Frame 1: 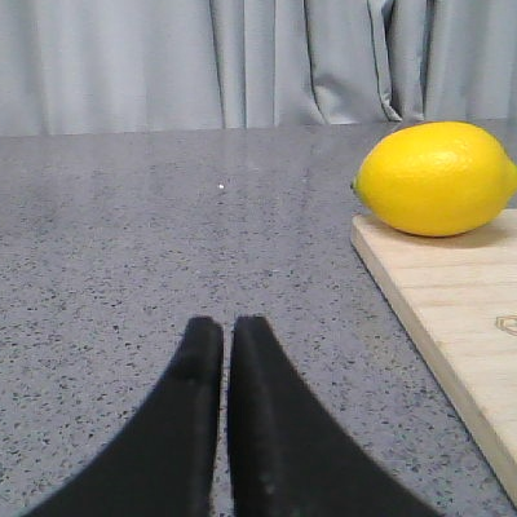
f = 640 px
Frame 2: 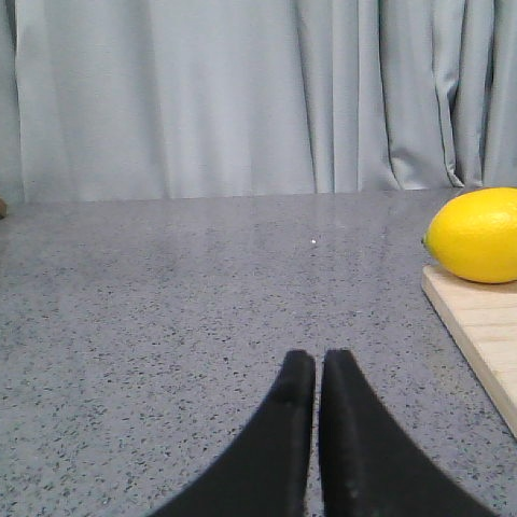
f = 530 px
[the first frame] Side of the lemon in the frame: right.
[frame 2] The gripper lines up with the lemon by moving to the right.
